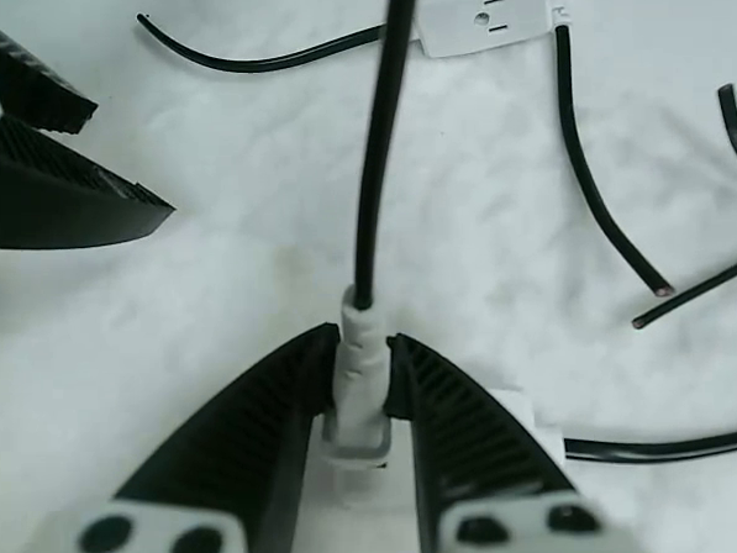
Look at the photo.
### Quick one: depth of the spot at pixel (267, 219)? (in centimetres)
19.6 centimetres

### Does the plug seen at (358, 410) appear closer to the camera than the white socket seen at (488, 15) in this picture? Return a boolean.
true

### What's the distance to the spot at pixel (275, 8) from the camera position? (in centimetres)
25.6 centimetres

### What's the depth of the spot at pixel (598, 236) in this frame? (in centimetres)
18.0 centimetres

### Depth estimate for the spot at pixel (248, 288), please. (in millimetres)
183 millimetres

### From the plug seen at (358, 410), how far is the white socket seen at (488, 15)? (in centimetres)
16.9 centimetres

